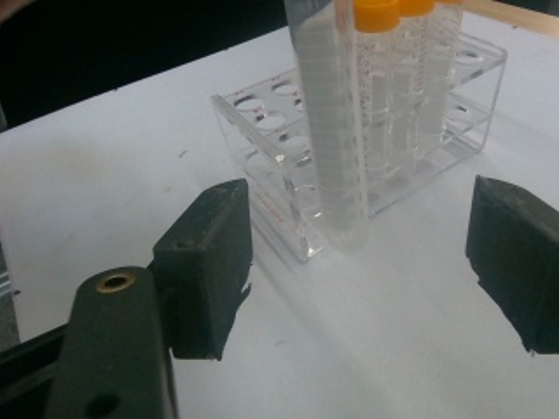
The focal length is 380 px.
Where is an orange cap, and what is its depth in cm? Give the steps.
Position in the image: (383, 23)
Opposite edges: (355, 16), (399, 16)
Apparent size = 399 - 355 = 44 px
Physical size ≈ 1.8 cm
Depth = focal length · physical size / apparent size = 380 · 1.8 / 44 = 15.5 cm
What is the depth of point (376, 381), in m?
0.169
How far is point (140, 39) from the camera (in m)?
0.523
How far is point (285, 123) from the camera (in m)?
0.194
